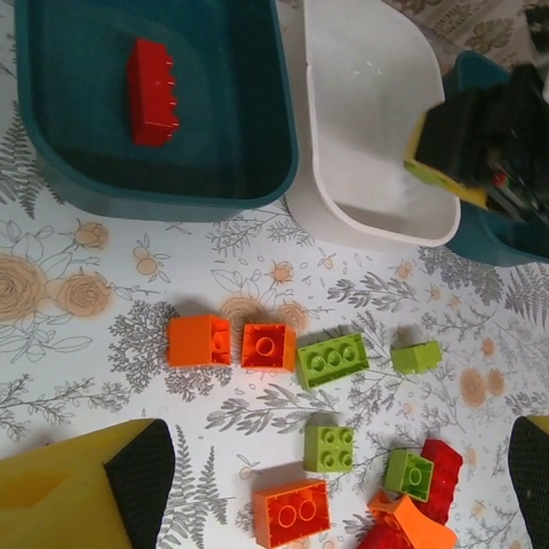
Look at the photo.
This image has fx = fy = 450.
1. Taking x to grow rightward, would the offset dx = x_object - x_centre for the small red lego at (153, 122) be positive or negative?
negative
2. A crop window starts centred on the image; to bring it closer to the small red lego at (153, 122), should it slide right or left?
left
